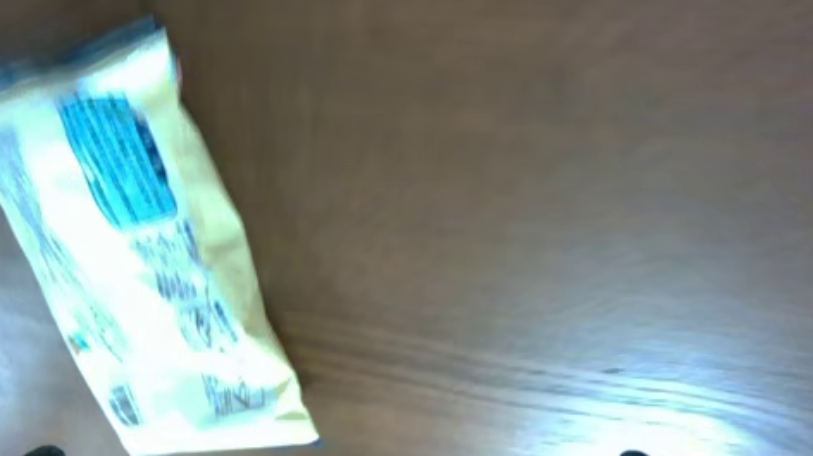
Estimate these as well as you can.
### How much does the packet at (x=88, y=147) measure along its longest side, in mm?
208

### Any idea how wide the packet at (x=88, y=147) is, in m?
0.109

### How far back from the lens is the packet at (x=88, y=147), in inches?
9.5

